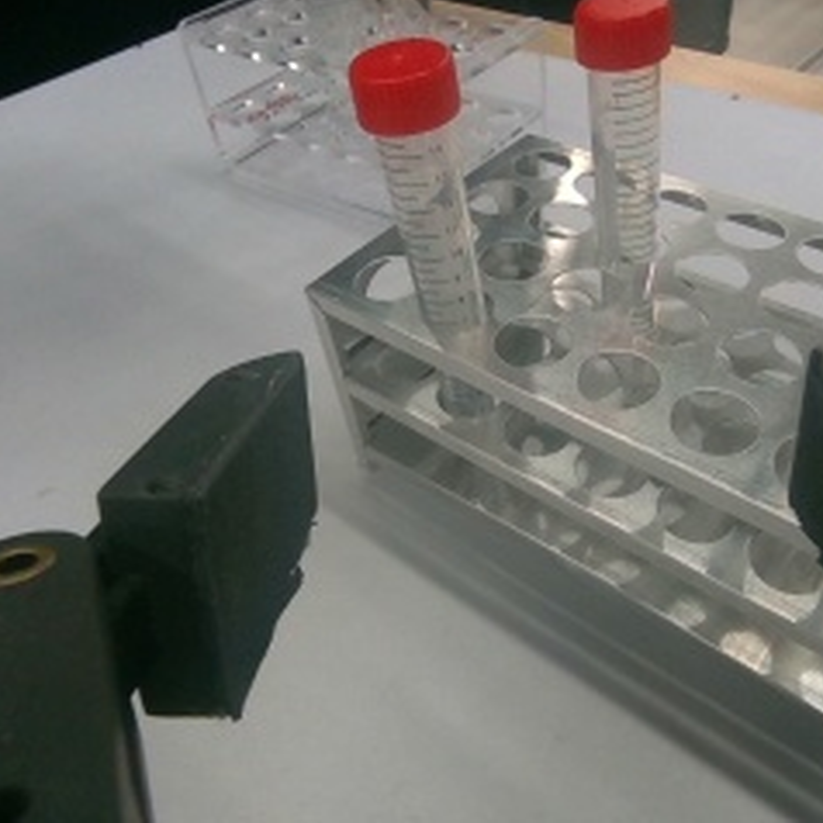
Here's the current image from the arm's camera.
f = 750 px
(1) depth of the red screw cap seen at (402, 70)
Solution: Estimated at 142 mm.
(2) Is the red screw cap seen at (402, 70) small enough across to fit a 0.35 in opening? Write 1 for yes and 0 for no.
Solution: 0
